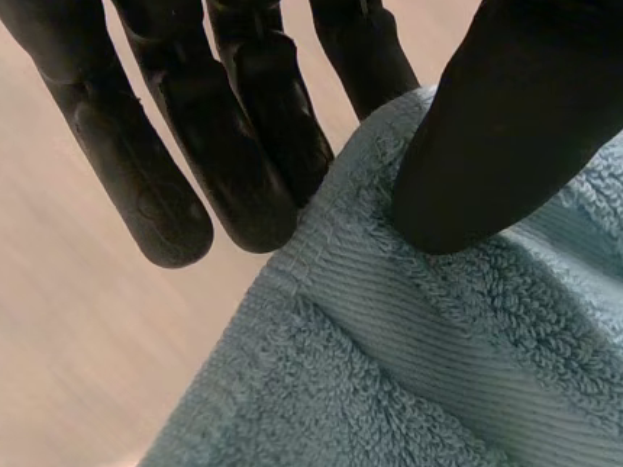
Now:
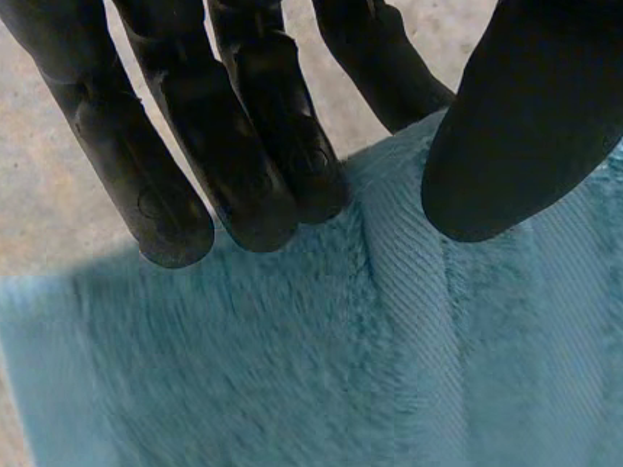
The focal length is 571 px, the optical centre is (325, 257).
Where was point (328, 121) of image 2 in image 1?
hidden
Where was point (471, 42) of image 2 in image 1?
hidden
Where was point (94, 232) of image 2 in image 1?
out of view
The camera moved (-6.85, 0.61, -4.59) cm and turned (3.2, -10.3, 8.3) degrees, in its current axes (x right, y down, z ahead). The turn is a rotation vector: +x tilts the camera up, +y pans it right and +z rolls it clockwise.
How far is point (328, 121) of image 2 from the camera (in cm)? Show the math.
Same point in image 1: hidden, so can't triangulate
Estimated depth ≈ 67.5 cm
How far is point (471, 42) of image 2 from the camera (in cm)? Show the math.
Same point in image 1: hidden, so can't triangulate
Estimated depth ≈ 70.7 cm
